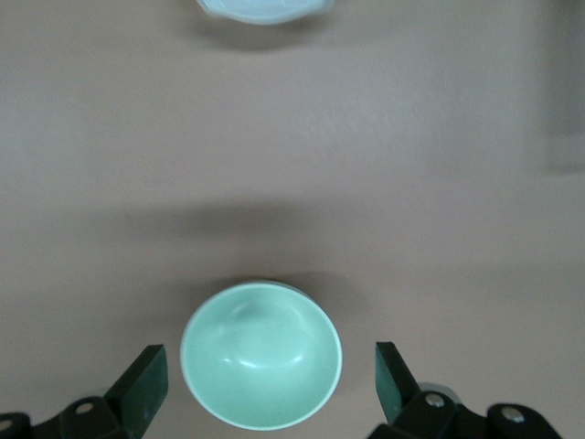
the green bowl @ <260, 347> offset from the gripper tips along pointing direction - 168 millimeters.
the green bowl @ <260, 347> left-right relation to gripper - Left.
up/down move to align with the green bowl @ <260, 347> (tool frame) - Down: 81 millimeters.
